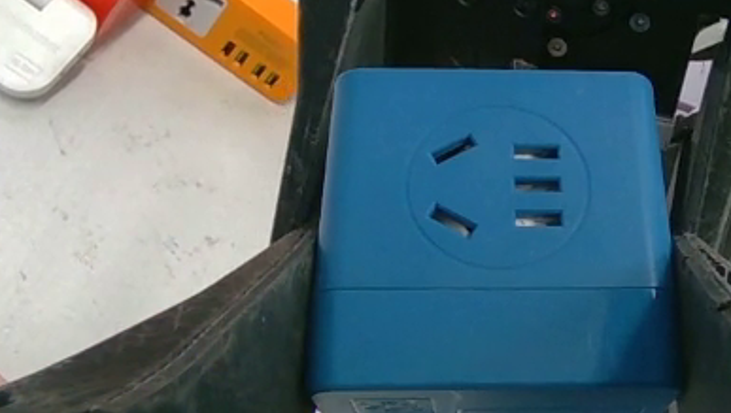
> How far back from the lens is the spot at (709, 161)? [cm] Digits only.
15.7
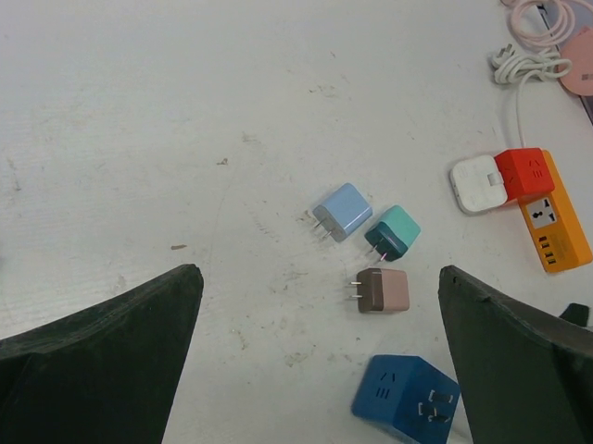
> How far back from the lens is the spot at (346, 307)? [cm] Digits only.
38.6
